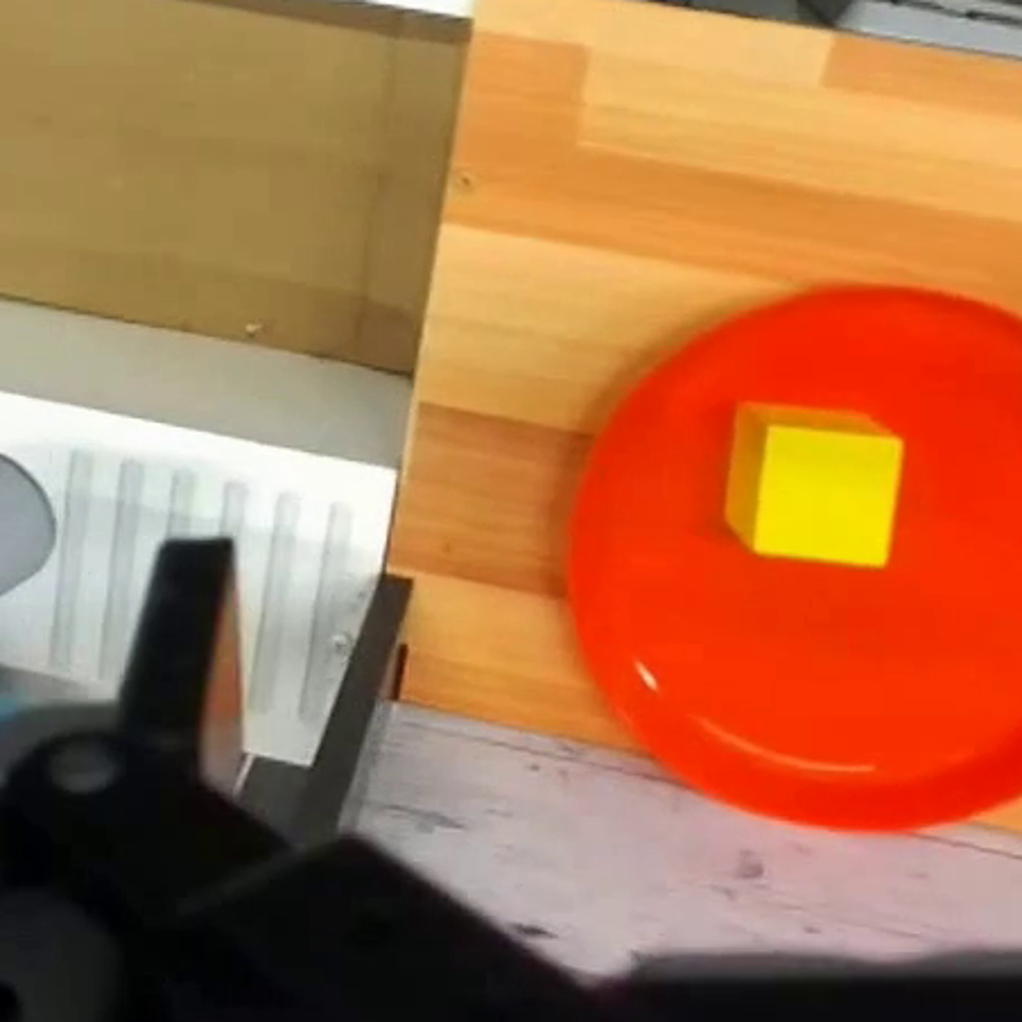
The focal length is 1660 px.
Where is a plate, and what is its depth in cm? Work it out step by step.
Location: (957, 672)
Edges: (791, 819), (930, 289)
Apparent size = √((930 − 791)² + (819 − 289)²) = 548 px
True size ≈ 18.0 cm
Depth = focal length × true size ÷ apparent size = 1660 × 18.0 ÷ 548 = 54.5 cm
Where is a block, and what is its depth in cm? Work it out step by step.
Location: (824, 494)
Edges: (730, 474), (898, 498)
Apparent size = √((898 − 730)² + (498 − 474)²) = 170 px
True size ≈ 5.1 cm
Depth = focal length × true size ÷ apparent size = 1660 × 5.1 ÷ 170 = 49.8 cm
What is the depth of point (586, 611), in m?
0.550
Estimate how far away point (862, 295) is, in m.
0.510
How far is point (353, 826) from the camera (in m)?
0.543
